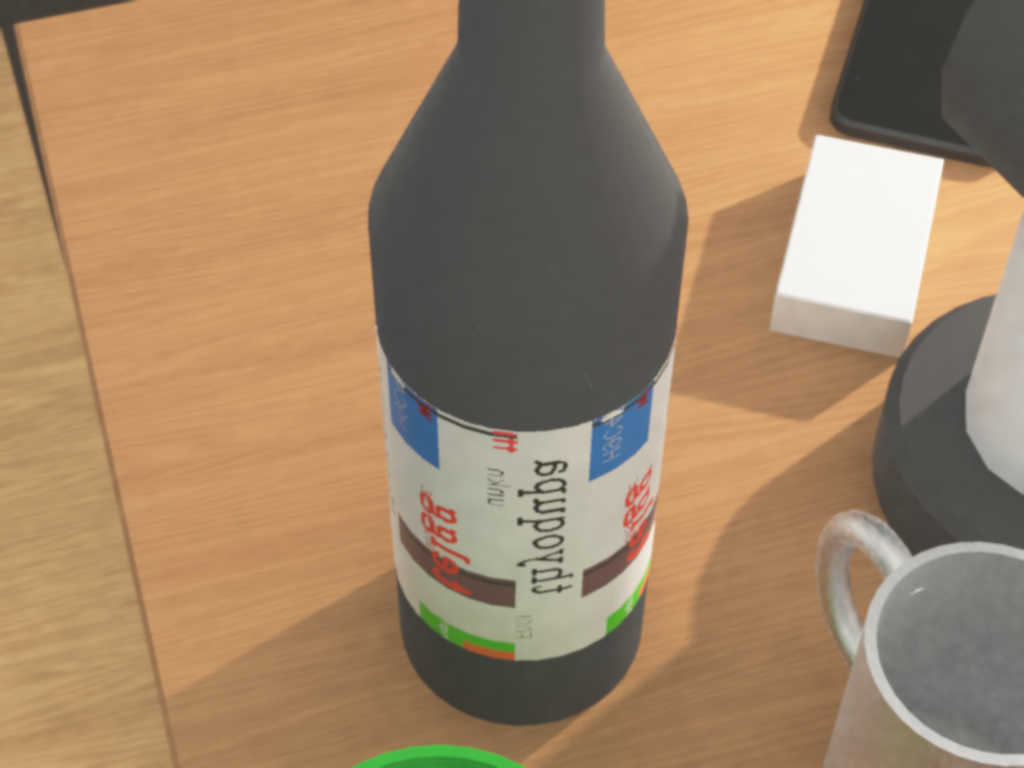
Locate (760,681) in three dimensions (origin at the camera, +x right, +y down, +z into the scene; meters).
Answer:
(0.076, 0.091, 0.591)

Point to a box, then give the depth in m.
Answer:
(857, 246), 0.672 m

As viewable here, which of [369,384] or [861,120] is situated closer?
[369,384]

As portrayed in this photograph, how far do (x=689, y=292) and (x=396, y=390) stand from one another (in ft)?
0.751

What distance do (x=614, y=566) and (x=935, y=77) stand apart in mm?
304

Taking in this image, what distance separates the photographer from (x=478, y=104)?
1.348 ft

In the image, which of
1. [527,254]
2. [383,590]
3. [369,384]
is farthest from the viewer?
[369,384]

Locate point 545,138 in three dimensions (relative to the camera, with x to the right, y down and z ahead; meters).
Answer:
(0.007, -0.052, 0.411)

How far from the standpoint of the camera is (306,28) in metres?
0.769

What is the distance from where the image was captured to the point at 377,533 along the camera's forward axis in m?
0.623

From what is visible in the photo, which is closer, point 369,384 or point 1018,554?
point 1018,554

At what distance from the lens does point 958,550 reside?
510 millimetres

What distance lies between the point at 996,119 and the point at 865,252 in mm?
169

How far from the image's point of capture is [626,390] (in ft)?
1.520

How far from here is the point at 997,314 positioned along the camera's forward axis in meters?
0.572

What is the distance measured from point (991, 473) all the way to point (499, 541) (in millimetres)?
179

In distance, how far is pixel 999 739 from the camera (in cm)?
57.2

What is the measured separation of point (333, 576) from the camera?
24.15 inches
